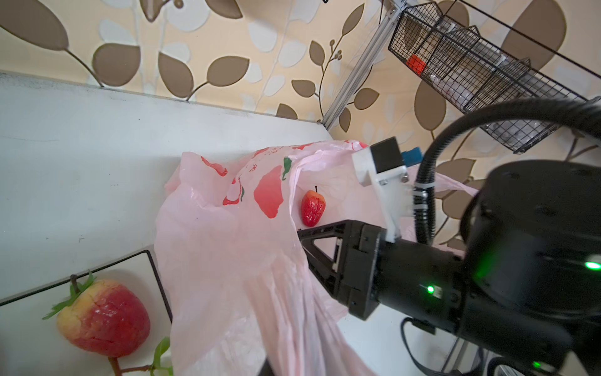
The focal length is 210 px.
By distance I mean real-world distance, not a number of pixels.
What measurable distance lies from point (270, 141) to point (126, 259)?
1.356ft

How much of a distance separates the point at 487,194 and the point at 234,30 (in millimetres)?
563

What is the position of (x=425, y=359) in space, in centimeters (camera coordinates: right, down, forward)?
(23.5, 30.1, 39.2)

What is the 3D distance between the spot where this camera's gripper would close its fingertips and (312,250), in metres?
0.130

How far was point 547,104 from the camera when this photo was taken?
9.4cm

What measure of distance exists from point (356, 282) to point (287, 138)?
52.9 cm

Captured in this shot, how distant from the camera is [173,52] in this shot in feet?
1.498

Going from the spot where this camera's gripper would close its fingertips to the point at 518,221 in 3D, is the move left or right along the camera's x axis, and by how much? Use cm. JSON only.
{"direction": "right", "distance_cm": 10.0}

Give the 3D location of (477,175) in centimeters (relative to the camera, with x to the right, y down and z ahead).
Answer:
(45.1, -3.0, 53.1)

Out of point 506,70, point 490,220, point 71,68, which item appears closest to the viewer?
point 490,220

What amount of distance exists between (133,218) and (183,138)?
19.7 centimetres

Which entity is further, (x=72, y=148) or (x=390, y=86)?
(x=390, y=86)

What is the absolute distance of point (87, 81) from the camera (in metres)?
0.422

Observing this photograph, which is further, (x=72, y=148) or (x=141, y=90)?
(x=141, y=90)

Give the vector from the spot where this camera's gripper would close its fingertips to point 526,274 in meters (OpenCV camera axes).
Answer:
(0.108, -0.012, 0.005)

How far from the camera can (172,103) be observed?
0.490 m

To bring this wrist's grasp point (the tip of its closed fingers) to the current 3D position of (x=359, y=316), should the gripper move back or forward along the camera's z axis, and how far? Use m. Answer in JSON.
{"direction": "forward", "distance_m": 0.060}

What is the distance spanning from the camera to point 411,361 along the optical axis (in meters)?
0.376

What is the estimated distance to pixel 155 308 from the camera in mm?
240

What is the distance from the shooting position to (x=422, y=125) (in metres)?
0.618

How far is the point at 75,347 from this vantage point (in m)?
0.202

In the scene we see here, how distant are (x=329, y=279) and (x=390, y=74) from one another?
703mm

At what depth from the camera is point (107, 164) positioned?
1.084 ft

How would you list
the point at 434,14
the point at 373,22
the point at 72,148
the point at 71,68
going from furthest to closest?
1. the point at 373,22
2. the point at 434,14
3. the point at 71,68
4. the point at 72,148

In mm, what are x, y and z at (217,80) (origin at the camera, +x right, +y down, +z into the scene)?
(-216, -261, 545)

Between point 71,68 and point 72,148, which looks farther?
point 71,68

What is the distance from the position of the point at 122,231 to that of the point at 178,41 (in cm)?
38.4
